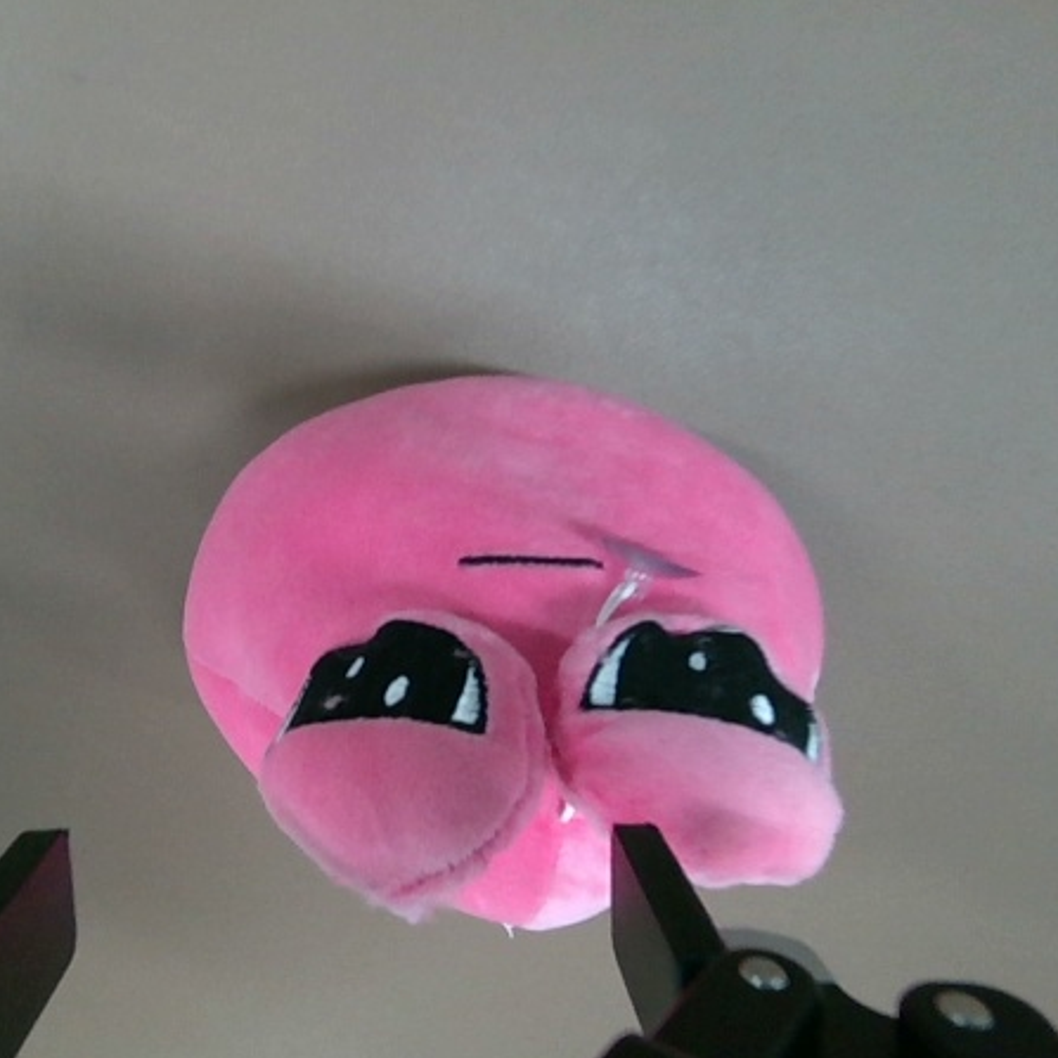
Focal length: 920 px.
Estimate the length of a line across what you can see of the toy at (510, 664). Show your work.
Actual size: about 15.0 cm
Opposite edges: (457, 379), (560, 926)
Size in pixels = sqrt((560 - 457)^2 + (926 - 379)^2) = 557 px
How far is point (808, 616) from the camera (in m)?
0.25
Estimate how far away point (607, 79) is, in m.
0.29
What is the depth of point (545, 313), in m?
0.30
